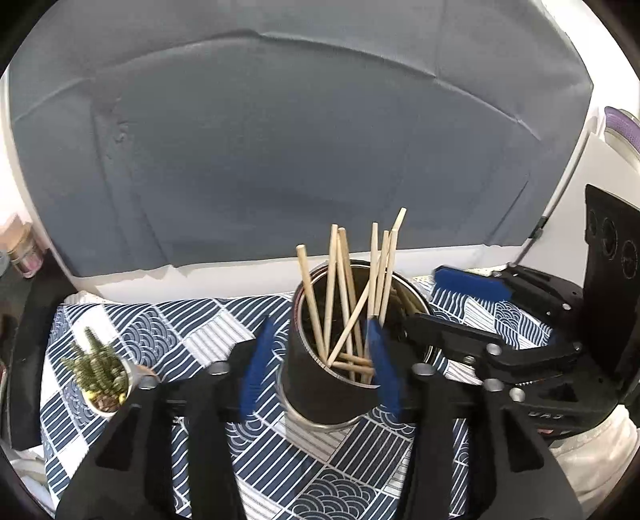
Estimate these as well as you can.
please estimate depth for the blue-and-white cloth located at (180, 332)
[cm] Approximately 27.4 cm.
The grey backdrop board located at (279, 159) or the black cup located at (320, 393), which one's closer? It looks like the black cup is nearer.
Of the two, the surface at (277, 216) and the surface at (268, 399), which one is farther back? The surface at (277, 216) is further.
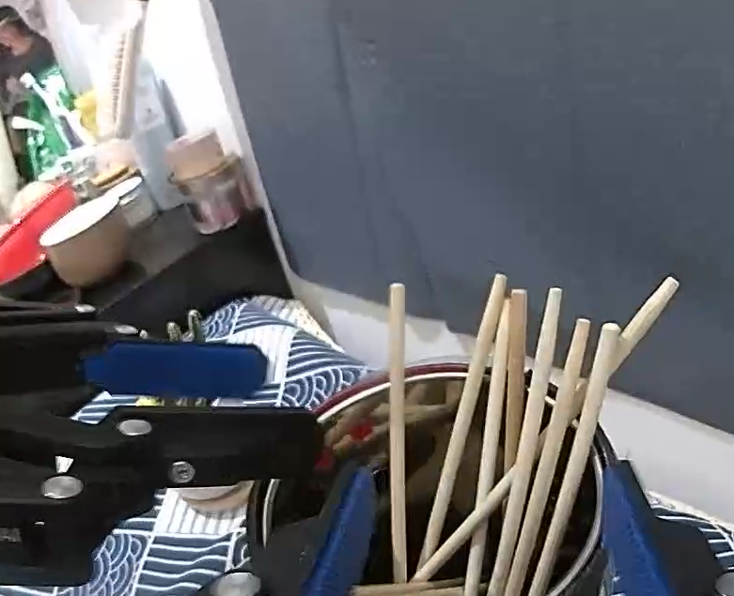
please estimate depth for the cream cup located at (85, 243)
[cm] Approximately 54.8 cm.
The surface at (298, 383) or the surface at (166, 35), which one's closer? It looks like the surface at (298, 383) is nearer.
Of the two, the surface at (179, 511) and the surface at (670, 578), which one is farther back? The surface at (179, 511) is further.
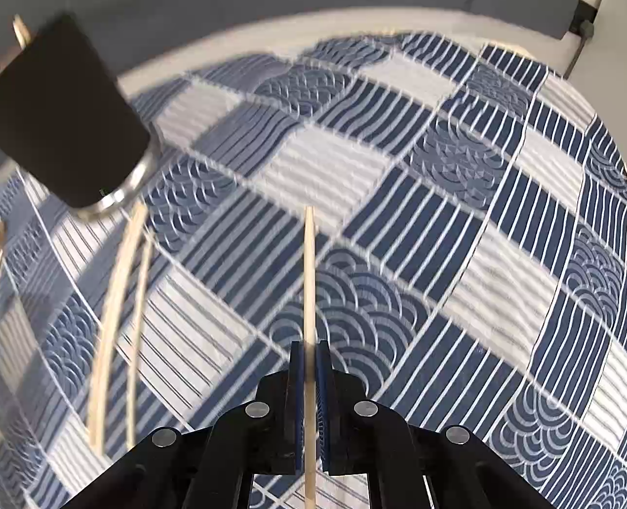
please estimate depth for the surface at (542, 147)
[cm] Approximately 20.5 cm.
